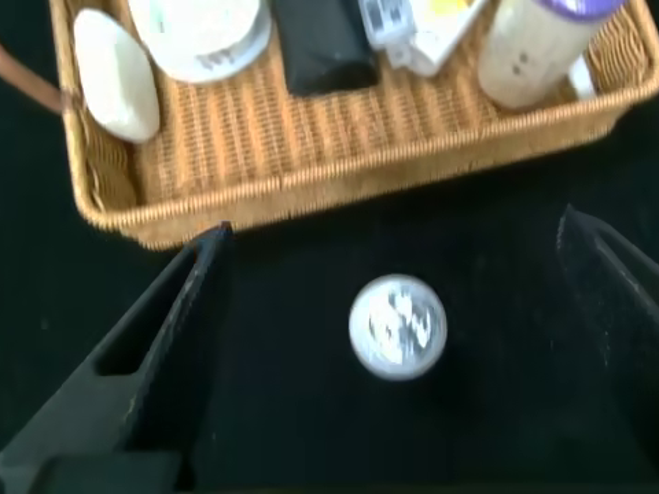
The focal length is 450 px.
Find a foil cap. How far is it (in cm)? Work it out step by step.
Position in the image: (398, 325)
Edge pixels: (398, 275), (398, 380)
Apparent size = 380 - 275 = 105 px
Actual size ≈ 4.5 cm
Distance = focal length × actual size / apparent size = 450 × 4.5 / 105 = 19.3 cm
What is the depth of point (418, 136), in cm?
35.3
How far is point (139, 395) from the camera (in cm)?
7.2
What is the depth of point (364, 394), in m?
0.31
